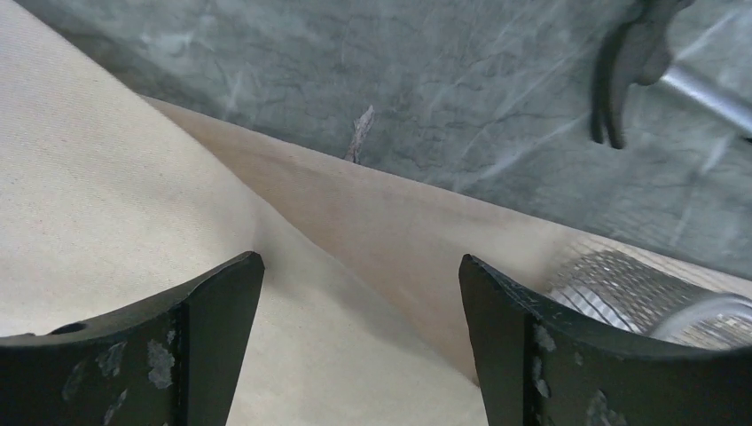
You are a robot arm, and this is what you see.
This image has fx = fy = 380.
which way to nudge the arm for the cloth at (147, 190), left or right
From what I can see, left.

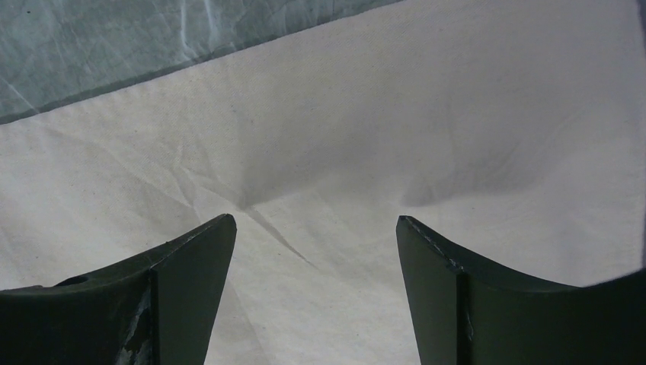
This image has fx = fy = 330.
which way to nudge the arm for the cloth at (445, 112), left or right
From what I can see, right.

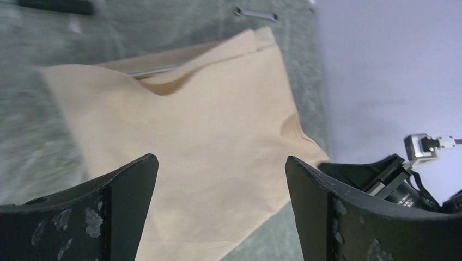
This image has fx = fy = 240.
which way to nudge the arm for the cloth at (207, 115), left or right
From what I can see, left.

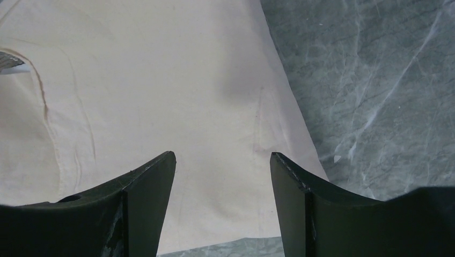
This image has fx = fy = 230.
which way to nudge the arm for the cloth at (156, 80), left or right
From what I can see, left.

